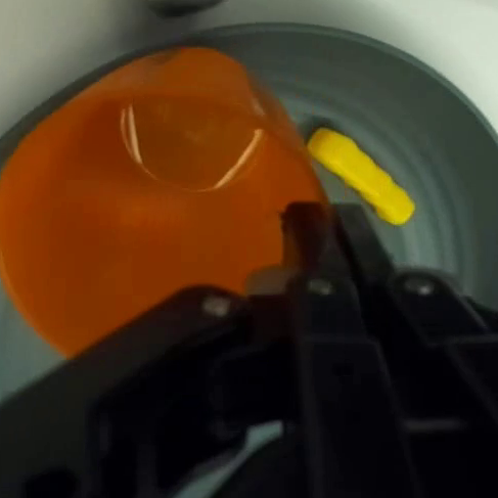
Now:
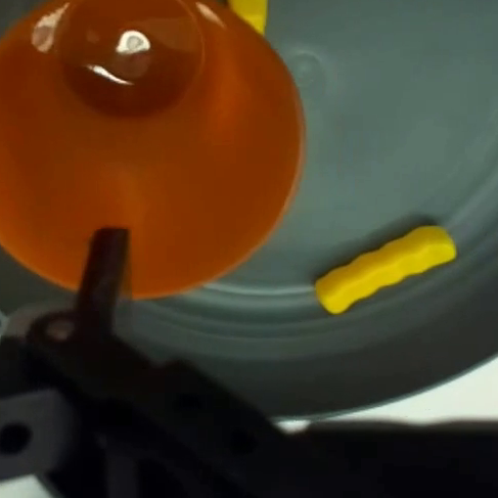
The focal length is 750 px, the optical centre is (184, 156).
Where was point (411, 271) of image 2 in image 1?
hidden
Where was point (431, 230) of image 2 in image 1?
hidden
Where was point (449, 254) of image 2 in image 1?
hidden
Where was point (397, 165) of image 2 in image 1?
hidden
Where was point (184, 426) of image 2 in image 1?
on the gripper
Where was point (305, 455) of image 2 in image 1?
on the gripper
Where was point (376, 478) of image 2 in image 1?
on the gripper
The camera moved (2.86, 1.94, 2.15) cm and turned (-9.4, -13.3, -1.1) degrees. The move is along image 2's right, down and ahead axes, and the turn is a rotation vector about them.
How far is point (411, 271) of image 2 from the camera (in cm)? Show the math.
Match in image 1: hidden, so can't triangulate
Estimated depth ~ 28.0 cm
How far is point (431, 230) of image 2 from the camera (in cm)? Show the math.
Match in image 1: hidden, so can't triangulate
Estimated depth ~ 27.9 cm
